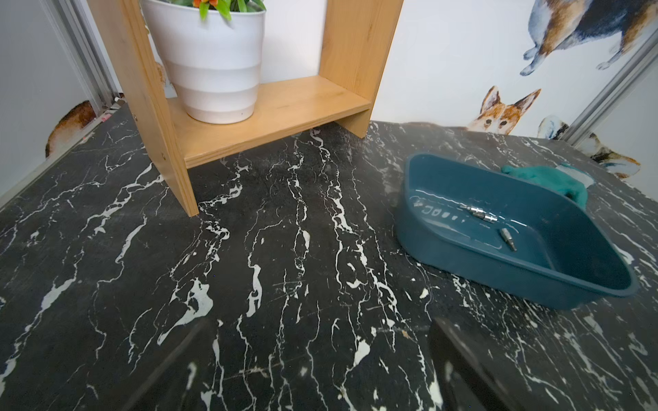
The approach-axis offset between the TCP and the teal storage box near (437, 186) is 27.5 cm.
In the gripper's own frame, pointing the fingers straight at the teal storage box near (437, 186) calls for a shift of 18.5 cm to the right and 5.9 cm down.
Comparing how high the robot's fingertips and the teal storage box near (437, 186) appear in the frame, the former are lower.
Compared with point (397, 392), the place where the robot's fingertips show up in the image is higher.
